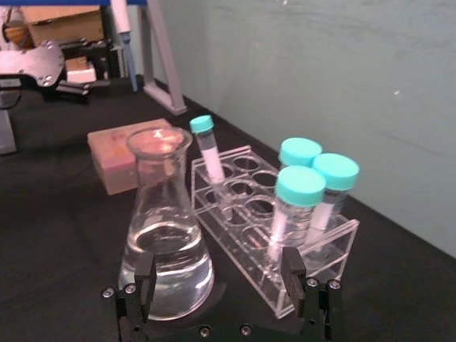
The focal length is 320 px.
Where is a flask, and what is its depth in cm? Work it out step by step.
Pixel: (163, 255)
Endpoints: (166, 127), (166, 319)
Apparent span = 319 − 127 = 192 px
Physical span ≈ 15.5 cm
Distance from the camera = focal length × physical span / apparent span = 320 × 15.5 / 192 = 25.8 cm
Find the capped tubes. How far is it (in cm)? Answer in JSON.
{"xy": [300, 199], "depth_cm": 21.7}
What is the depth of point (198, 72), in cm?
115.5
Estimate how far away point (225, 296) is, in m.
0.278
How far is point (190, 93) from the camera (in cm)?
124.4
